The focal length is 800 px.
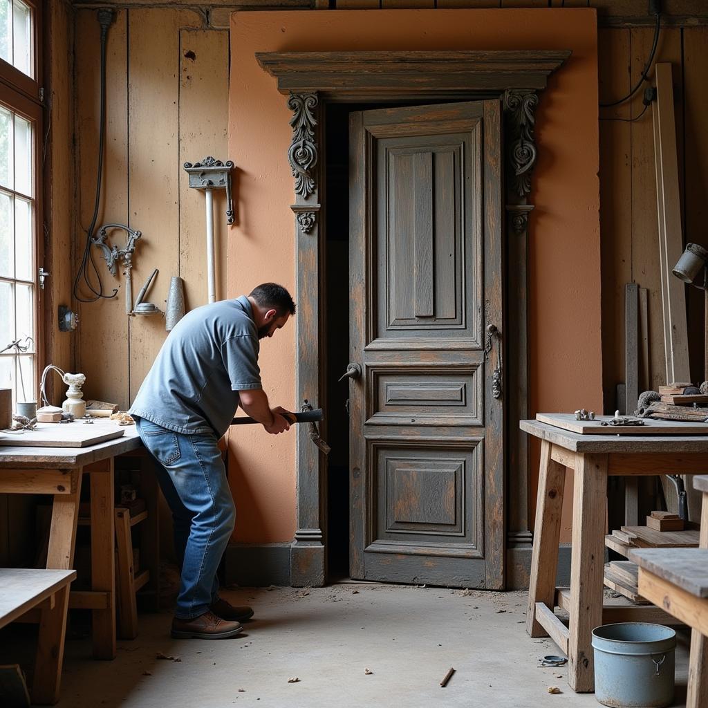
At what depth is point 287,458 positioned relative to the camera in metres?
4.44

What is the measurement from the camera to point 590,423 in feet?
10.2

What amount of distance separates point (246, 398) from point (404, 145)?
70.8 inches

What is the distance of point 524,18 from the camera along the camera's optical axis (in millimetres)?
4363

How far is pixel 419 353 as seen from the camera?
4395 millimetres

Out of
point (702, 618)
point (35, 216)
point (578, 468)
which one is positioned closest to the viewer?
point (702, 618)

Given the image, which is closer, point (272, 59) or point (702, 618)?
point (702, 618)

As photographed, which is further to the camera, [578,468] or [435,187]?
[435,187]

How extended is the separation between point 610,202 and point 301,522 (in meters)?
2.49

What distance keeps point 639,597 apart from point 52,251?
10.9 ft

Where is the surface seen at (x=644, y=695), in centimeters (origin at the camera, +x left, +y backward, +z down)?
(-102, -281, 120)

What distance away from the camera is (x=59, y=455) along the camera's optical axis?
2.87 meters

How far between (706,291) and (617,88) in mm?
1247

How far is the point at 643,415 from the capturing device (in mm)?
3461

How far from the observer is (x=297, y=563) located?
439cm

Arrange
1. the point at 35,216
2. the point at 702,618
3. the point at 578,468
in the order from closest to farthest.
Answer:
the point at 702,618
the point at 578,468
the point at 35,216

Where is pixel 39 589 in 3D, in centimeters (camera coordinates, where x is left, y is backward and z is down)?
(102, -260, 76)

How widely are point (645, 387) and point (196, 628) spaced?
2.71m

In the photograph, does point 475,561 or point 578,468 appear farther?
point 475,561

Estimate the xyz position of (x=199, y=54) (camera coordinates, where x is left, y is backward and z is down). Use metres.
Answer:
(0.88, -4.55, -1.70)

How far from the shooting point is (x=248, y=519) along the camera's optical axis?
445cm

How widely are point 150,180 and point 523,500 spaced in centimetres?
275

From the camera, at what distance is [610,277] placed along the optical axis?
14.8 ft
